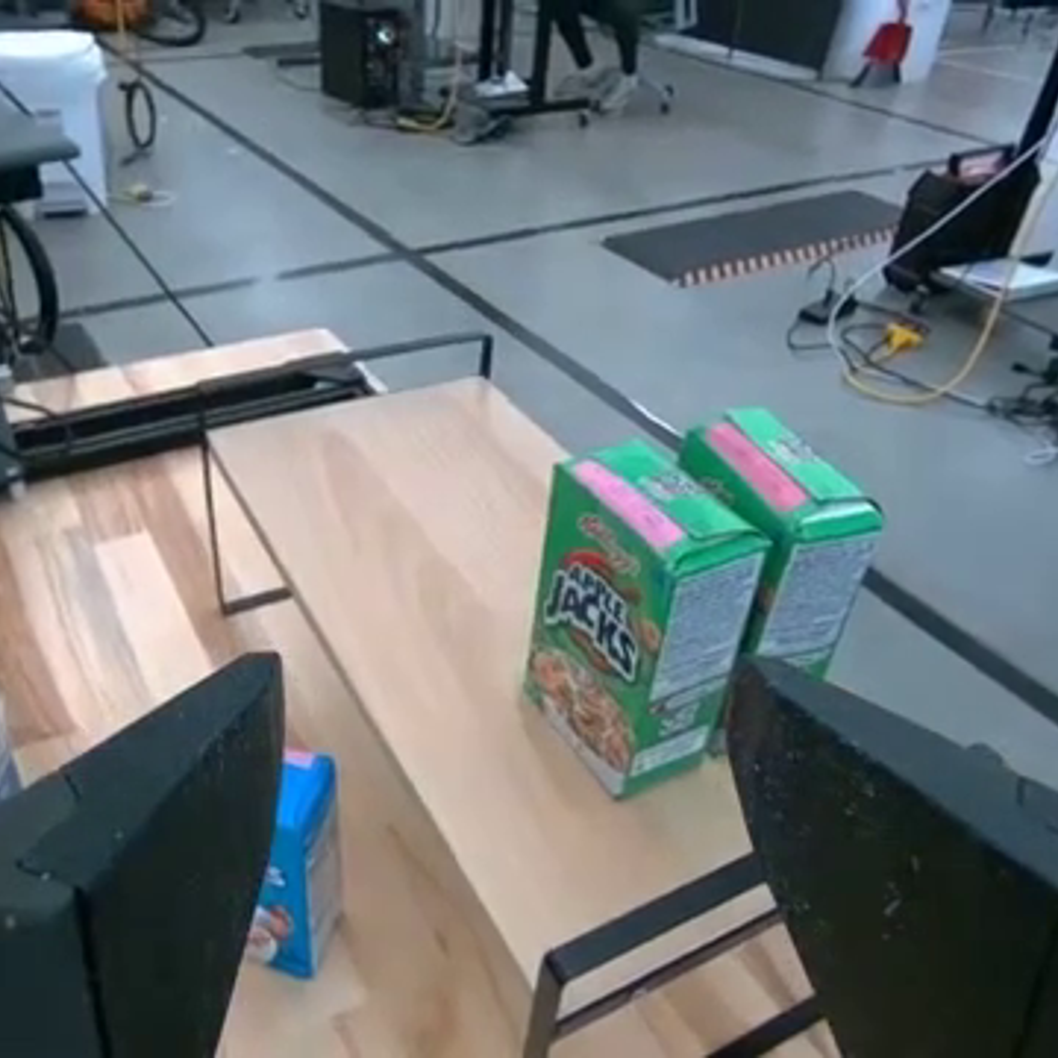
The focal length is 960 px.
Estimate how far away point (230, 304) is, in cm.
311.3
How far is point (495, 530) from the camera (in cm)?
52.2
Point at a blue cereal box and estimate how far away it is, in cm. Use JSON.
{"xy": [298, 912], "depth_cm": 43.0}
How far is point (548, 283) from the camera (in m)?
3.31
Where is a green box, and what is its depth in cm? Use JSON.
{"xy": [747, 456], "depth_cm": 35.8}
